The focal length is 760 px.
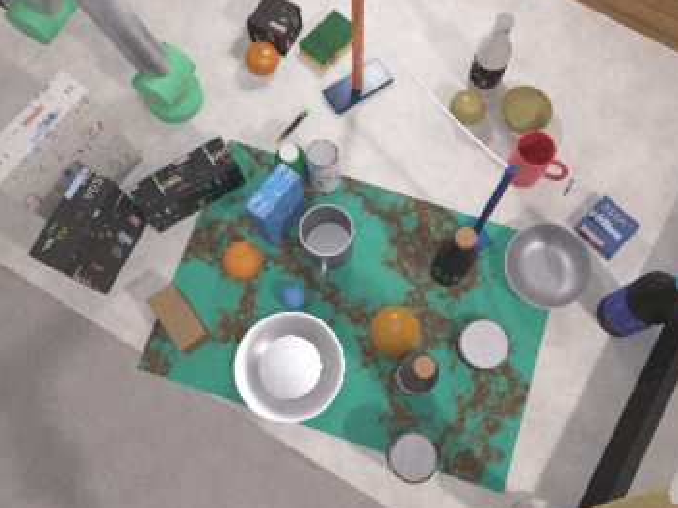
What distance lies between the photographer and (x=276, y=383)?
1280mm

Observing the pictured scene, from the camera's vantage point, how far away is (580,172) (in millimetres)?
1356

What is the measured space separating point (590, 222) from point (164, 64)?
2.542 ft

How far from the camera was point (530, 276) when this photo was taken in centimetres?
131.0

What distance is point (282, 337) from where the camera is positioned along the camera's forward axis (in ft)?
4.254

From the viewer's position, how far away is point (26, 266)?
1.340m

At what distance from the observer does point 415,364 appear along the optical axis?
41.59 inches

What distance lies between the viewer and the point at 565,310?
51.23 inches

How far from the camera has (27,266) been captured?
1.340 m

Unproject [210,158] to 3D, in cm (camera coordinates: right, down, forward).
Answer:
(-21.5, -16.1, 127.7)

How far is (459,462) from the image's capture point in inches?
49.18

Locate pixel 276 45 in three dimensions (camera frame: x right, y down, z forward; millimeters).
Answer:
(-116, -387, 1387)

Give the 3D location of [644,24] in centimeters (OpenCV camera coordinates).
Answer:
(57.6, -43.4, 138.6)

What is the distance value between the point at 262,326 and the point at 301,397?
0.438 feet
